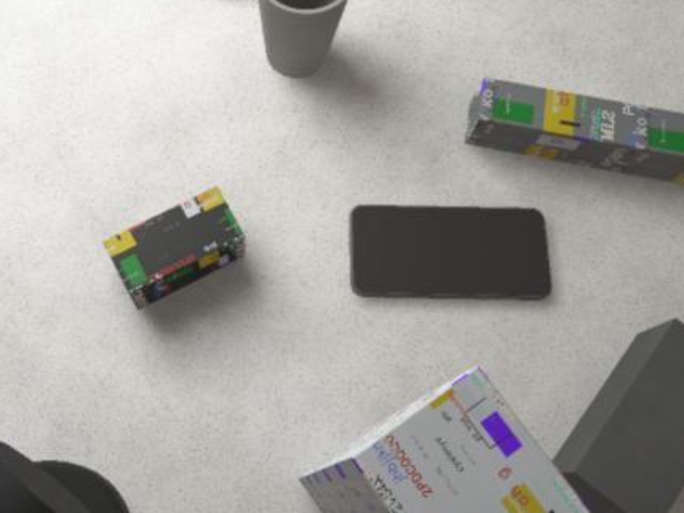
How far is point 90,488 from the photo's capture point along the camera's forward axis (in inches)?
19.52

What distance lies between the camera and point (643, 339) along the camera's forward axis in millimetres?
590

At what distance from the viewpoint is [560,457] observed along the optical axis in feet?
1.848

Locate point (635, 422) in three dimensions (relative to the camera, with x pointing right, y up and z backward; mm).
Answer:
(194, -111, -534)

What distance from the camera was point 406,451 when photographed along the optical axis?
0.273 m

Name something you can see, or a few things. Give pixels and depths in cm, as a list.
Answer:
- box [176,246]: 54.1 cm
- phone [448,253]: 60.6 cm

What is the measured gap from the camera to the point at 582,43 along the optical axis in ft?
2.262

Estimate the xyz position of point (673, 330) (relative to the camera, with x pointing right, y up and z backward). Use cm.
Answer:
(22.8, -5.1, -55.8)

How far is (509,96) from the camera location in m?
0.613

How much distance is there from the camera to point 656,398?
0.541 meters

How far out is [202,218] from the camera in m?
0.550
